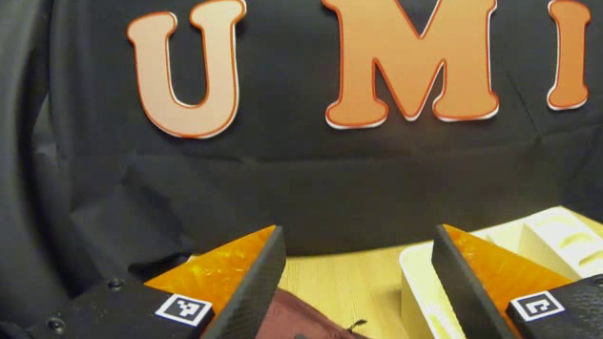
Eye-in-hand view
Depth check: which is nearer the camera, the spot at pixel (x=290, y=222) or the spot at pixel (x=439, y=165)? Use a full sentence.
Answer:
From the camera's viewpoint, the closer of the spot at pixel (x=290, y=222) and the spot at pixel (x=439, y=165) is the spot at pixel (x=439, y=165).
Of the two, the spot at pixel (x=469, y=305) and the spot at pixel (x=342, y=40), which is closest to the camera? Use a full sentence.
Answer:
Looking at the spot at pixel (x=469, y=305) and the spot at pixel (x=342, y=40), what sits nearer the lens is the spot at pixel (x=469, y=305).
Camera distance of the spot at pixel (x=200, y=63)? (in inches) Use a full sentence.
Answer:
Relative to the camera, the spot at pixel (x=200, y=63) sits at a depth of 21.8 in.
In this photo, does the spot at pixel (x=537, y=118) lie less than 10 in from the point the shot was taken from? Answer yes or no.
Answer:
No
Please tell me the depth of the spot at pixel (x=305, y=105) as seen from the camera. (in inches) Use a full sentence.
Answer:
The spot at pixel (x=305, y=105) is at a depth of 22.2 in.
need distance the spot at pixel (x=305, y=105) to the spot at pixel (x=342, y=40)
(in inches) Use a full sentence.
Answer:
The estimated distance from the spot at pixel (x=342, y=40) to the spot at pixel (x=305, y=105) is 6.1 in.
